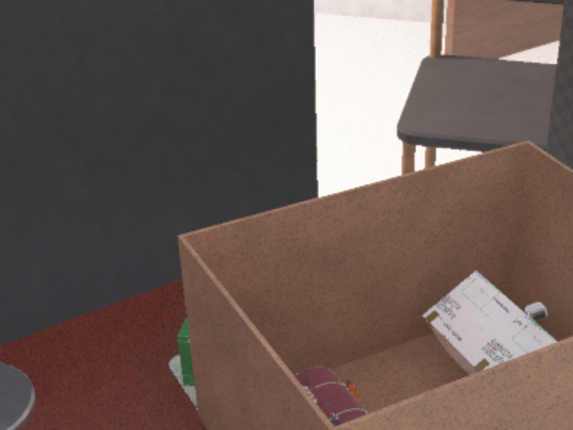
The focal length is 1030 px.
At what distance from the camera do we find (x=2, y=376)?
1.120 meters

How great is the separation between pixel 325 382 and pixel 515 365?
0.864ft

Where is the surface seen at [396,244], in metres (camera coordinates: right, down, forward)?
(0.115, 0.031, 1.082)

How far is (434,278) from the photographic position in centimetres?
113.1

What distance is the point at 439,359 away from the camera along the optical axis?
1.130 m

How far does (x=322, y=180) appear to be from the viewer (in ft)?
9.338

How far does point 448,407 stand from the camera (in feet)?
2.538

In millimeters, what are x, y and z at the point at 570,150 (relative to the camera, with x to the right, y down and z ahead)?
(430, -99, 1545)

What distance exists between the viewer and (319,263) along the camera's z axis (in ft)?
3.433

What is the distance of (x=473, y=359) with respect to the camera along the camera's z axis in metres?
0.997

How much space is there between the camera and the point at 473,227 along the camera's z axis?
3.679ft

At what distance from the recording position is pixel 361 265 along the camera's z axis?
1073mm

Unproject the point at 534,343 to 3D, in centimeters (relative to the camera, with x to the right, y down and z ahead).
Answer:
(23.9, 12.3, 97.5)
